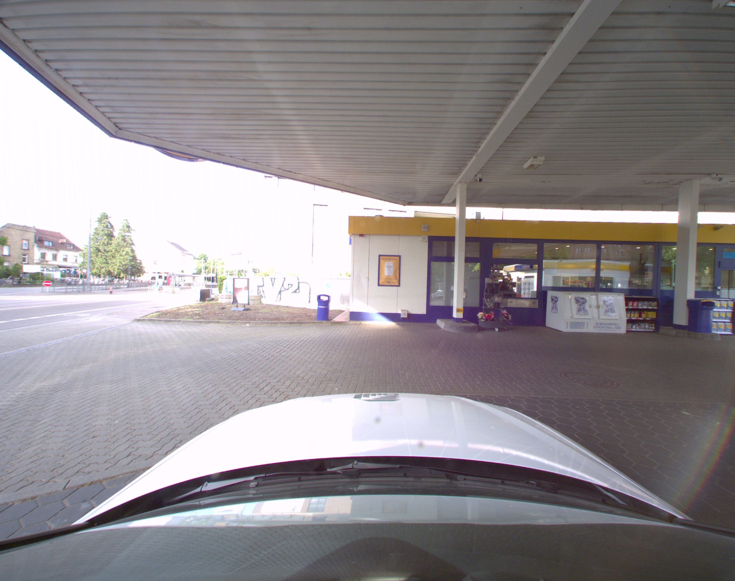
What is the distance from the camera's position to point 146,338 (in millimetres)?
7752

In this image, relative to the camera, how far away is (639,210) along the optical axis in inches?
415

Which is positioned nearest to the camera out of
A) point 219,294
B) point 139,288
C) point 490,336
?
point 490,336

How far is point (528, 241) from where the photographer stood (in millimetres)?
9210

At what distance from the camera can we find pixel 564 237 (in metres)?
9.08

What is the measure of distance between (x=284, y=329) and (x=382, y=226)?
4620mm

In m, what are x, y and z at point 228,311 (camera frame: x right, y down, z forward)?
(-6.49, 1.03, 12.38)

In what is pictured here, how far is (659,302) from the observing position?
9.11 metres

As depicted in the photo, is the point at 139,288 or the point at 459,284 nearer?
the point at 459,284

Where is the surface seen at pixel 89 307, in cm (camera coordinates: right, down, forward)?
(-1742, 110, 1691)

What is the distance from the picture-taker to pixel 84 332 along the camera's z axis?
892 centimetres

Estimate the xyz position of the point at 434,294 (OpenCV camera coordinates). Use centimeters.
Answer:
(212, 19, 938)

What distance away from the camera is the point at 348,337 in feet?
23.7

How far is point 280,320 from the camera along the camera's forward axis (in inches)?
392

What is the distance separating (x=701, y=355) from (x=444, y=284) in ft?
19.9

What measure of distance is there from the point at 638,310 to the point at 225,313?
1524 cm

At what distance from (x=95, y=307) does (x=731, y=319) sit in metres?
28.9

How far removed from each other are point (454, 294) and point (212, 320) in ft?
27.9

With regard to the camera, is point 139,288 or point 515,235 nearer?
point 515,235

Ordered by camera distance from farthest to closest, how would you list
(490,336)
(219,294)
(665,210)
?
(219,294) > (665,210) > (490,336)

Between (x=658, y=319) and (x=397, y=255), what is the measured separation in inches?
330

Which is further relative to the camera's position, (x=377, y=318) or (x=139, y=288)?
(x=139, y=288)

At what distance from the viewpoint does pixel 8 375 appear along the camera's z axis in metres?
4.82
